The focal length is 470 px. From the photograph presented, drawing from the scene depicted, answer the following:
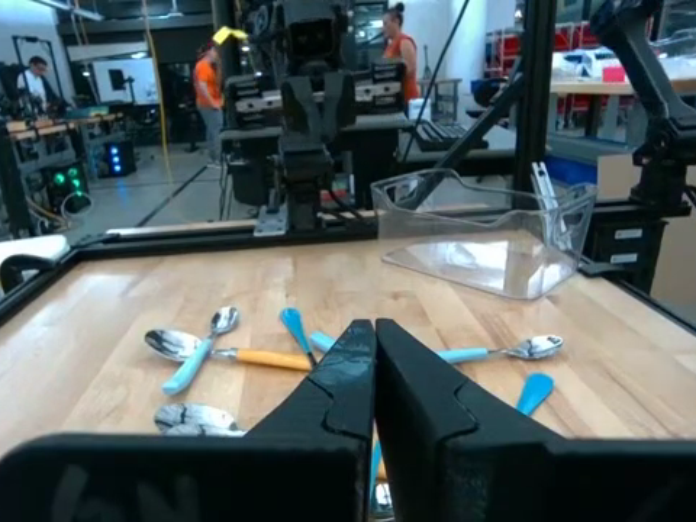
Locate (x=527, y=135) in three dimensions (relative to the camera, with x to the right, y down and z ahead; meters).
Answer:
(0.280, -0.197, 0.749)

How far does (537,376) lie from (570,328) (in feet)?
0.350

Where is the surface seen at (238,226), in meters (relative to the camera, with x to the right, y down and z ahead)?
(-0.190, -0.059, 0.807)

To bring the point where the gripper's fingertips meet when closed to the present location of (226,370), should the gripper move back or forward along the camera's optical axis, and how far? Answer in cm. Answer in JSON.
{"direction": "forward", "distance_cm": 32.0}

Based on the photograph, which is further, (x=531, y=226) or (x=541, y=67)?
(x=541, y=67)

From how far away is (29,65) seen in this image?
391.4cm

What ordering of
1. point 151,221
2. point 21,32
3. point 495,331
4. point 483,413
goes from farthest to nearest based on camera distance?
point 21,32 > point 151,221 > point 495,331 > point 483,413

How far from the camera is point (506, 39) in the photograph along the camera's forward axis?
4.237 meters

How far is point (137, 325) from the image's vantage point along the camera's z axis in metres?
0.519

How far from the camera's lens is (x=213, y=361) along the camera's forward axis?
0.444m

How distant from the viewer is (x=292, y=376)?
1.376 ft

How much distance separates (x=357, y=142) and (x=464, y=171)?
250 mm

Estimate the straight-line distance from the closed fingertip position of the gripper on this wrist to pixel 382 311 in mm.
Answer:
421

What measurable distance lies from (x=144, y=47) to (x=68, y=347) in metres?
4.585

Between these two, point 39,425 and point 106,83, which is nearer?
point 39,425

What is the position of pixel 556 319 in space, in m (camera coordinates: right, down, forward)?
(0.216, 0.061, 0.496)

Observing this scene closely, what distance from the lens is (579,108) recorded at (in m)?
3.191

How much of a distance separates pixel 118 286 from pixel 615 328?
23.64 inches

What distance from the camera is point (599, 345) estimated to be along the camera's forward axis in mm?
446

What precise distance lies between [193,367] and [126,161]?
4.493 m

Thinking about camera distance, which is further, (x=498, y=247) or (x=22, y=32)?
(x=22, y=32)

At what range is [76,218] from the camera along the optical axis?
335.8cm

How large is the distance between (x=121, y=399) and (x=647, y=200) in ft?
2.733

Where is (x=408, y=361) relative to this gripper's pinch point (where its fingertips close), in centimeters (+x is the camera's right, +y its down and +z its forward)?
(0.5, -0.2, -2.7)

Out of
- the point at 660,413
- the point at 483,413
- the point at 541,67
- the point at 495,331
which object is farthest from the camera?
the point at 541,67

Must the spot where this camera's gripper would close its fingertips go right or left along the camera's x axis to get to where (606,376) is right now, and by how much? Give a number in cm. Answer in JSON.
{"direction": "right", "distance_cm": 21.3}

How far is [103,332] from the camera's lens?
504 millimetres
